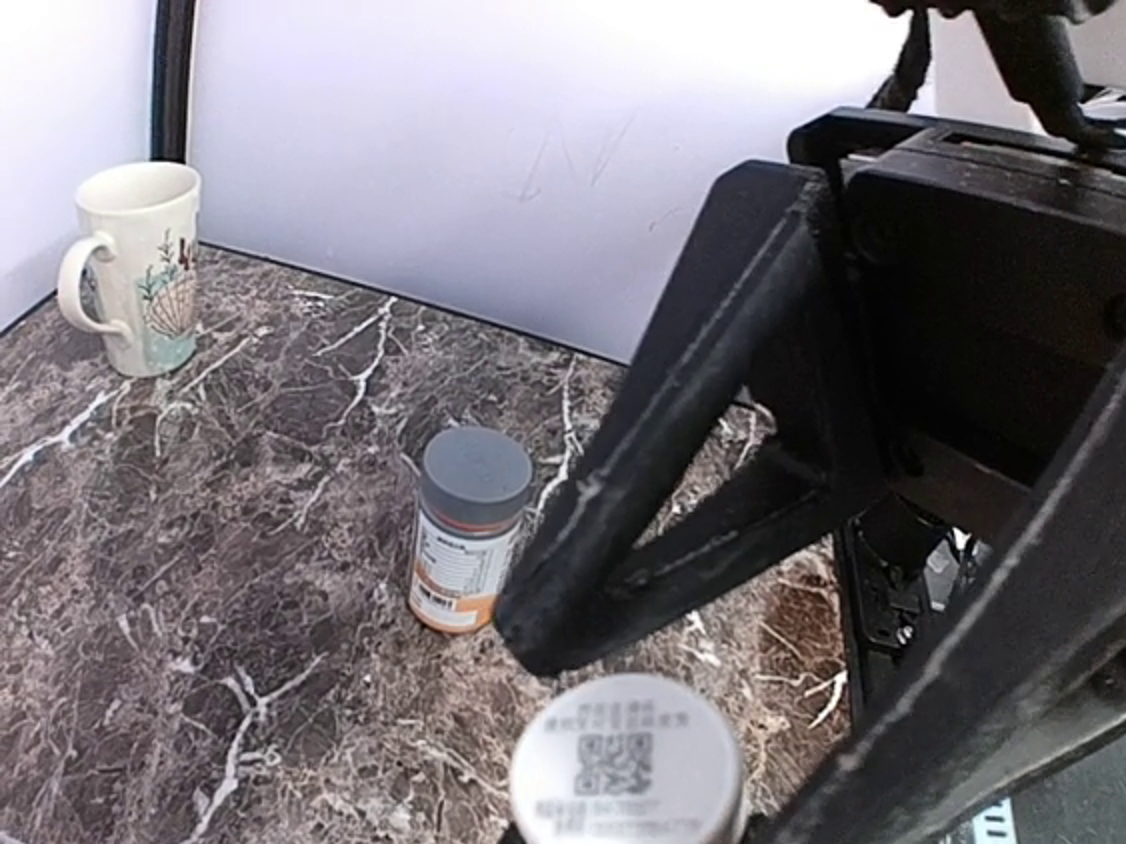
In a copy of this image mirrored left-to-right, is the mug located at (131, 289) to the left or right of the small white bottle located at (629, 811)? right
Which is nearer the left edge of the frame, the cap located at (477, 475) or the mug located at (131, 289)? the mug
